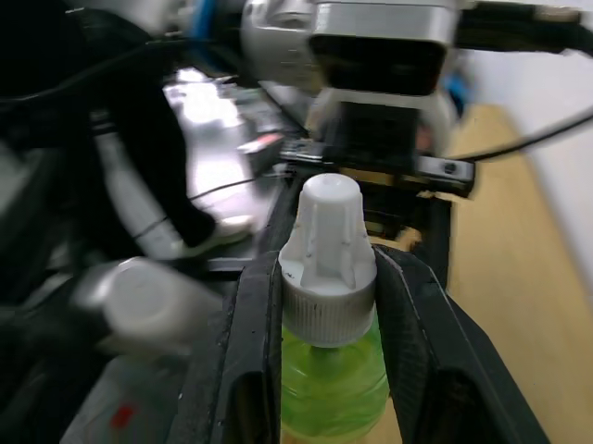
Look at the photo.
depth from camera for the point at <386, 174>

5.4 inches

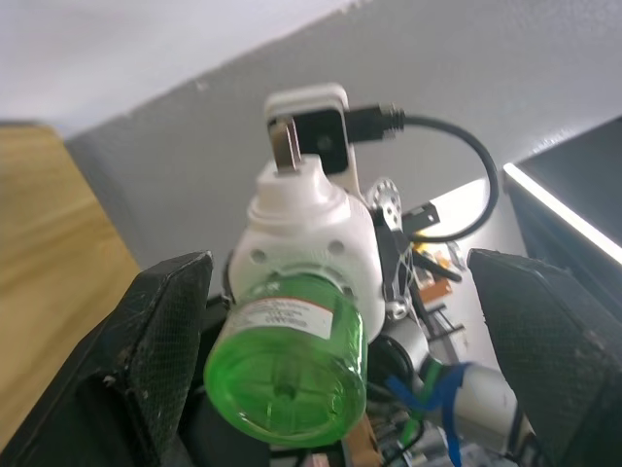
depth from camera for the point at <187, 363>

3.2 inches

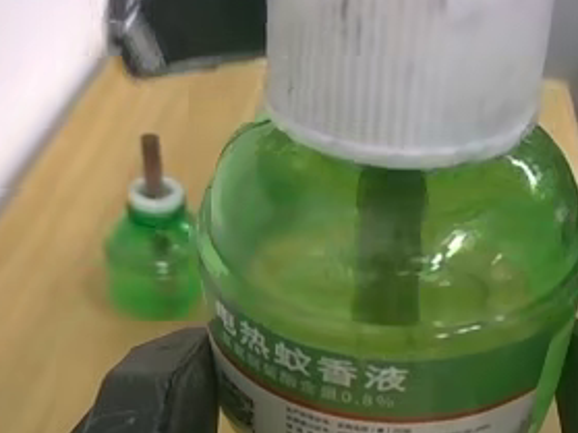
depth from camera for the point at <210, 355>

3.5 inches

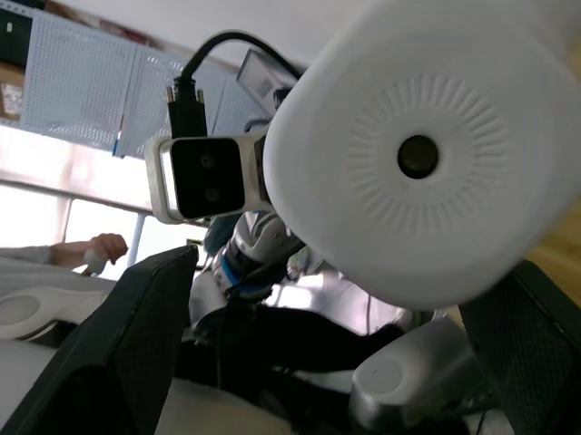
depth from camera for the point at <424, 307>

2.9 inches

